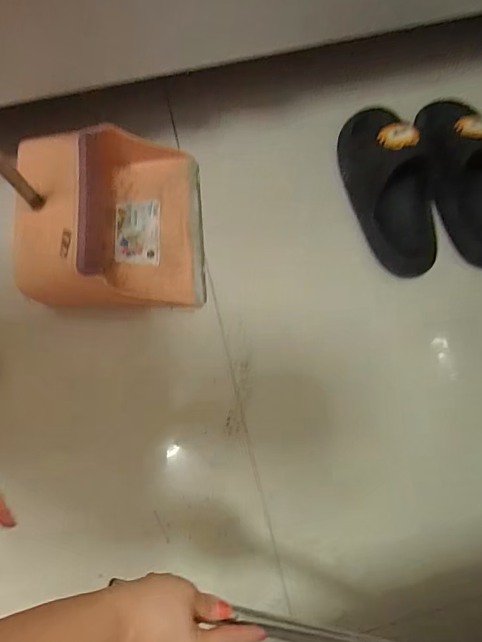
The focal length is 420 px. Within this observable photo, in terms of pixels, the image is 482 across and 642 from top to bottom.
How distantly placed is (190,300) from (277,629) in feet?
1.402

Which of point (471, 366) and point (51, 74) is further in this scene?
point (471, 366)

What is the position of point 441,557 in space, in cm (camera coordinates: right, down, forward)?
(27.8, 32.9, 58.3)

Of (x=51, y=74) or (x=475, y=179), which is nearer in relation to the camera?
(x=51, y=74)

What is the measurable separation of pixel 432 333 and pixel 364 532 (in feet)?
1.020

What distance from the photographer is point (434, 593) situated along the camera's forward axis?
1.857ft

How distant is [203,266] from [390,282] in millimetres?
300

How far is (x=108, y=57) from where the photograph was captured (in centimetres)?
56.6

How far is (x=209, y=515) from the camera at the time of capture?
58.6cm

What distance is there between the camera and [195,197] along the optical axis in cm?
69.6

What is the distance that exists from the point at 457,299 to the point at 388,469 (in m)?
0.288

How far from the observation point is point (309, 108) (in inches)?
30.10

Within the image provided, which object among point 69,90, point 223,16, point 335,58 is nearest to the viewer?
point 223,16

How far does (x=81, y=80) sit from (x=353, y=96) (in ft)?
1.488

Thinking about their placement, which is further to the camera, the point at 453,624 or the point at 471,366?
the point at 471,366

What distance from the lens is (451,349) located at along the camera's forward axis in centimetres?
65.0

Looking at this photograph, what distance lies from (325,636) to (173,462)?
0.946 feet

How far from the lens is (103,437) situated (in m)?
0.624

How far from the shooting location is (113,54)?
0.563 metres

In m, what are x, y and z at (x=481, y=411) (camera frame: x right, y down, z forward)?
(0.363, 0.137, 0.633)

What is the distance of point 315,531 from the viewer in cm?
59.1

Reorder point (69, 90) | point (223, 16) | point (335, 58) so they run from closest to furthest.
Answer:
point (223, 16)
point (69, 90)
point (335, 58)

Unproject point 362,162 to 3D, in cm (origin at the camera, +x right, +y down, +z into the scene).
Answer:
(19.6, -25.6, 67.6)
